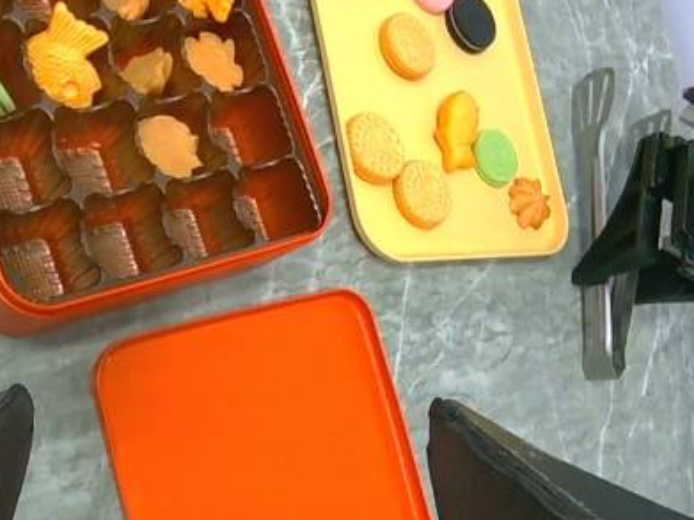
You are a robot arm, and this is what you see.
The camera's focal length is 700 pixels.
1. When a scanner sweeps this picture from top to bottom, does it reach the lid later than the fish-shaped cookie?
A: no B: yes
B
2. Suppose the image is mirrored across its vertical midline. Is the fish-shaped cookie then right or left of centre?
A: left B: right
A
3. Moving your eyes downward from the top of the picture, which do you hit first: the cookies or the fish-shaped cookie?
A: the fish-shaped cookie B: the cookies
B
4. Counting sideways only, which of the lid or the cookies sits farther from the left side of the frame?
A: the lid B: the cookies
B
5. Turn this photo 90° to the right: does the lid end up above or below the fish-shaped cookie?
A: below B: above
B
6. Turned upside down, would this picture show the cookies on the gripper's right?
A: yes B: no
B
